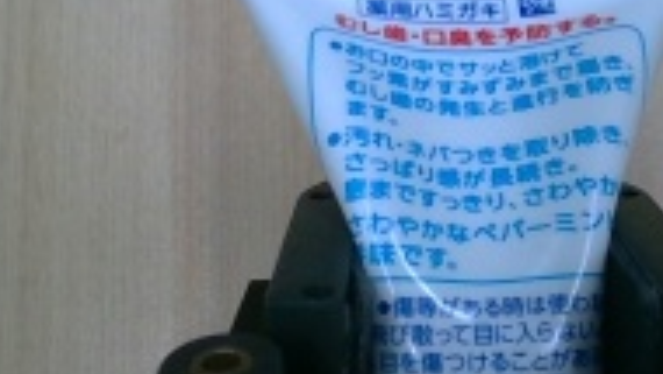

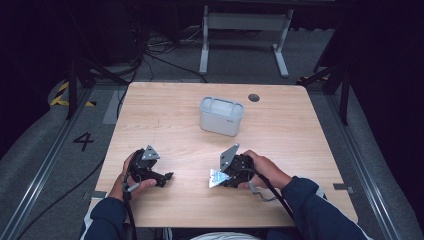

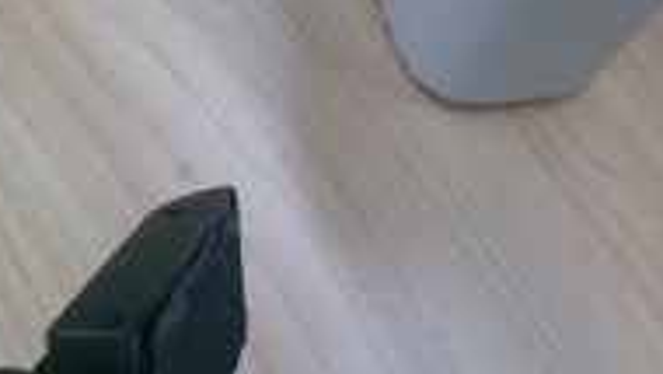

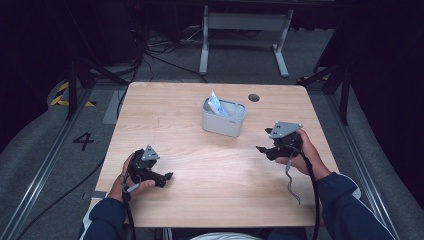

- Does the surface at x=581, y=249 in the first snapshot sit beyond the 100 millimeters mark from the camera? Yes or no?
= No
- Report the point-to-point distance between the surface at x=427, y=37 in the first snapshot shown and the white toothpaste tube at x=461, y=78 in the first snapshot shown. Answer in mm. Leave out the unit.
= 6
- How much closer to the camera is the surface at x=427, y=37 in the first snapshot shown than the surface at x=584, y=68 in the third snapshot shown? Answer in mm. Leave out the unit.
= 137
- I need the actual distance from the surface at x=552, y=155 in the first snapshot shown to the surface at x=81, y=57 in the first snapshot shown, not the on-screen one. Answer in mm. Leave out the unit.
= 93
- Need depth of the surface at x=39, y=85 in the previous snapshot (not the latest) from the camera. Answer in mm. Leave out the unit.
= 202
